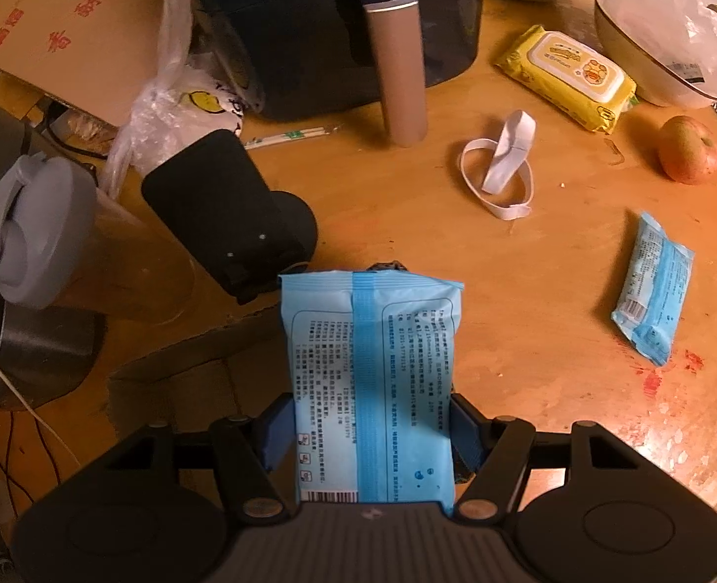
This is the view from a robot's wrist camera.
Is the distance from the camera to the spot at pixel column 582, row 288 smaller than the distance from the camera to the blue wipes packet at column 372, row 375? nope
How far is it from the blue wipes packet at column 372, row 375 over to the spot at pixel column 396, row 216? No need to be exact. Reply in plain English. My estimate is 189 mm.
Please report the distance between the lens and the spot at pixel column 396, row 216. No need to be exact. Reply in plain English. The camera is 293 mm from the spot at pixel column 396, row 216.
